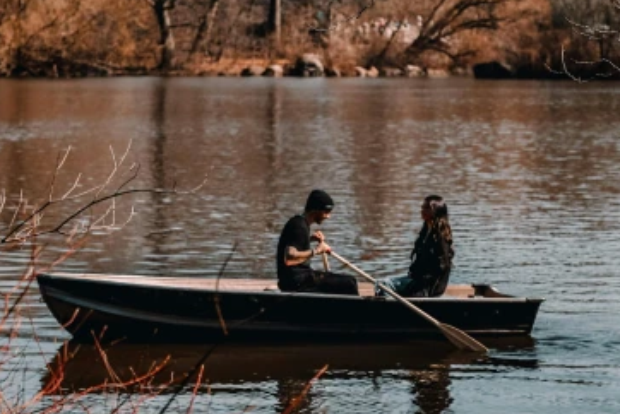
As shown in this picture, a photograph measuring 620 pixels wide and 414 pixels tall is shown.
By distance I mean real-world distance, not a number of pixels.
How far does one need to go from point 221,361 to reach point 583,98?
45987mm

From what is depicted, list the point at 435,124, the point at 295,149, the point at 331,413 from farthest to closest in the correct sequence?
the point at 435,124
the point at 295,149
the point at 331,413

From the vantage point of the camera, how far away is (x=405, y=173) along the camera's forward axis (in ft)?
109

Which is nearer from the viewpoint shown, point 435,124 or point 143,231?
point 143,231

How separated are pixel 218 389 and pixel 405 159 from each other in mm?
21125

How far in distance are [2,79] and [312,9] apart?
616 inches

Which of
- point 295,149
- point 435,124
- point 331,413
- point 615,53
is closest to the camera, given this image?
point 331,413

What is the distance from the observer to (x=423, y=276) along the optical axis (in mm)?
16911

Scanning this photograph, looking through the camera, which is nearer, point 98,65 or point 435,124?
point 435,124

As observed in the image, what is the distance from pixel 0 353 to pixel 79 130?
89.3ft

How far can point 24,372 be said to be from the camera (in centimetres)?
1485

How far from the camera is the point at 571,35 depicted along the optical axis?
7185 cm

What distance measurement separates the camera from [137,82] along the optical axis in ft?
227

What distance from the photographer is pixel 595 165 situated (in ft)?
118

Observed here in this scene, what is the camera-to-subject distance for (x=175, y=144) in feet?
128

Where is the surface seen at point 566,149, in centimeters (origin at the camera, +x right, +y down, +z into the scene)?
(588, -132, 3964)

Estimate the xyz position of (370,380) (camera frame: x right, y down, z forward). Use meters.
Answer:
(0.55, 1.57, 15.63)

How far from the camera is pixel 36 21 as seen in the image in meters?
71.9

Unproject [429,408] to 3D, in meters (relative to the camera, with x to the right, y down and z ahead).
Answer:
(1.00, 1.69, 14.50)

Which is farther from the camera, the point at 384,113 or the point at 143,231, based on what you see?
the point at 384,113

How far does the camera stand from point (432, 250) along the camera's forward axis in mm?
16802

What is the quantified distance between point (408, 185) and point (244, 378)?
15.7m

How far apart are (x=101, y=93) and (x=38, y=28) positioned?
12499 millimetres
